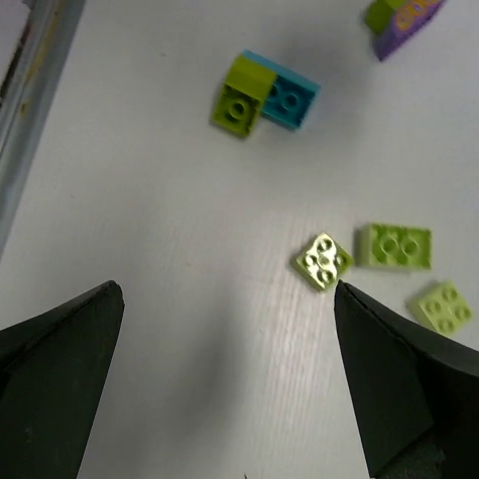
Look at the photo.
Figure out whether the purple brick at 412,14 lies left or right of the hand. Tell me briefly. Looks like right.
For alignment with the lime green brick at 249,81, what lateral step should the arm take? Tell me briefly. For the lime green brick at 249,81: 0.9 centimetres to the right.
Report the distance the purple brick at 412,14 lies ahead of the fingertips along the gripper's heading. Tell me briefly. 25.5 centimetres ahead.
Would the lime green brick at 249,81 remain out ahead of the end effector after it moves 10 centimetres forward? yes
